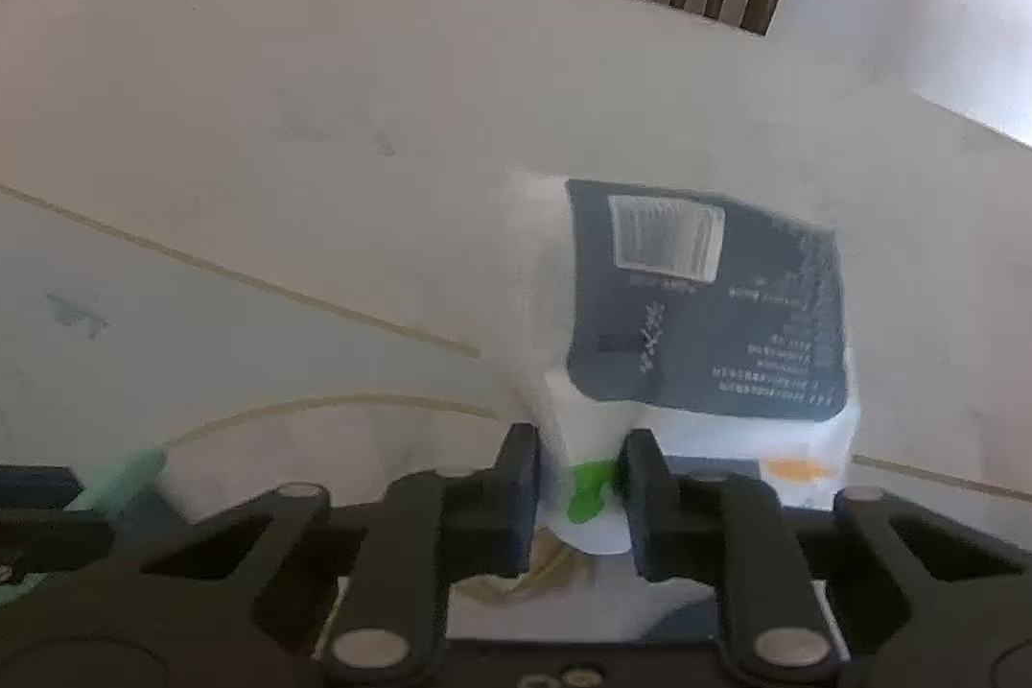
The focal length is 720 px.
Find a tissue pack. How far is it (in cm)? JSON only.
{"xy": [695, 330], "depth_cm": 14.2}
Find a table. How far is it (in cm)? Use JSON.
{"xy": [215, 81], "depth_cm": 32.6}
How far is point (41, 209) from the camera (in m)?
0.248
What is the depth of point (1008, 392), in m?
0.265
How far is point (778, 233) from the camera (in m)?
0.149
